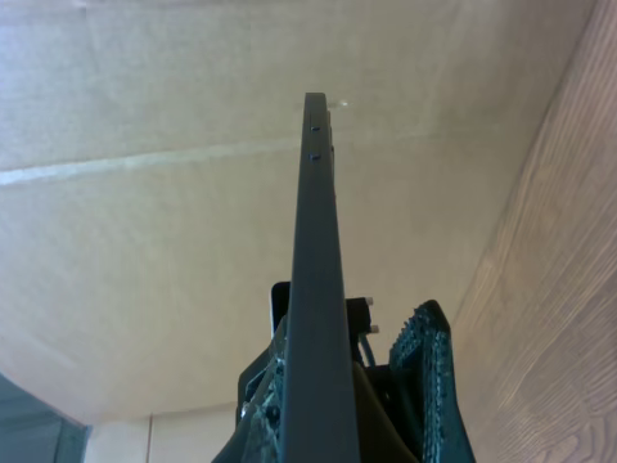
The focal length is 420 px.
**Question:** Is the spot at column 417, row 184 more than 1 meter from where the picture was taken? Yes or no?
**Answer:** No.

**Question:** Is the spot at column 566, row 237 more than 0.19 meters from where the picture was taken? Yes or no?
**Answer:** Yes.

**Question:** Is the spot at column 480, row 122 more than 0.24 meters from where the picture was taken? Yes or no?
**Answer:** Yes.

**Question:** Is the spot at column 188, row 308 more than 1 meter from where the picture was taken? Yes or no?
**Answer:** No.

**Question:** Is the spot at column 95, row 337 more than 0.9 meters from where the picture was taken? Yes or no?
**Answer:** No.

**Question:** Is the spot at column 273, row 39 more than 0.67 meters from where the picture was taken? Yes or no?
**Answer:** No.

